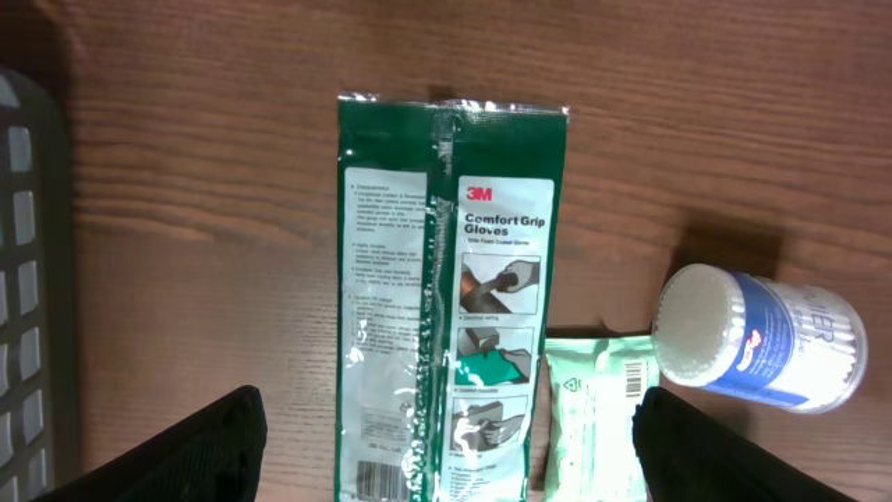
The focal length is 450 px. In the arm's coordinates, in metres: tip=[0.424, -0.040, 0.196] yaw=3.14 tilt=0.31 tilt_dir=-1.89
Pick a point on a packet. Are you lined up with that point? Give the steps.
Packet: pixel (450, 166)
Going straight down, the gripper lands at: (417, 257)
Gap right in the image ≈ 0.020 m
Gap up in the image ≈ 0.055 m
Image right, in the arm's axes = (cos(yaw), sin(yaw)) = (cos(3.14), sin(3.14)) = (-1.000, 0.002)
Image up, in the arm's axes = (-sin(yaw), cos(yaw)) = (-0.002, -1.000)
Move = gap right · image right + gap up · image up = 0.020 · (-1.000, 0.002) + 0.055 · (-0.002, -1.000) = (-0.020, -0.055) m
Target = tip + move = (0.424, -0.040) + (-0.020, -0.055) = (0.404, -0.095) m
Length of the move = √((-0.020)² + (-0.055)²) = 0.059 m
Lined up (within 0.02 m)? 0.059 ≥ 0.02, so no
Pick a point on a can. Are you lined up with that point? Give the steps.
Can: pixel (760, 339)
Going straight down, the gripper lands at: (417, 257)
Gap right in the image ≈ 0.184 m
Gap up in the image ≈ -0.036 m
Image right, in the arm's axes = (cos(yaw), sin(yaw)) = (cos(3.14), sin(3.14)) = (-1.000, 0.002)
Image up, in the arm's axes = (-sin(yaw), cos(yaw)) = (-0.002, -1.000)
Move = gap right · image right + gap up · image up = 0.184 · (-1.000, 0.002) + (-0.036) · (-0.002, -1.000) = (-0.184, 0.036) m
Target = tip + move = (0.424, -0.040) + (-0.184, 0.036) = (0.240, -0.004) m
Length of the move = √((-0.184)² + 0.036²) = 0.187 m
Lined up (within 0.02 m)? 0.187 ≥ 0.02, so no
